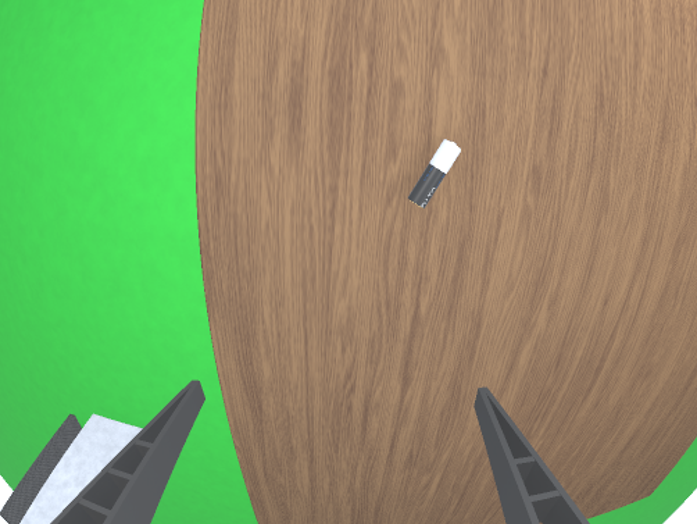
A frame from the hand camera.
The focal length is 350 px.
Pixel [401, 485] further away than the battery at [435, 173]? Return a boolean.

True

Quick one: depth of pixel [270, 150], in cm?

About 24.3 cm.

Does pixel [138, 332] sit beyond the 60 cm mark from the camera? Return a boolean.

True

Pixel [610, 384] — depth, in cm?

About 32.3 cm.

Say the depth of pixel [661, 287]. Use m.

About 0.275 m.

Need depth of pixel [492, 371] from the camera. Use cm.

About 31.1 cm.

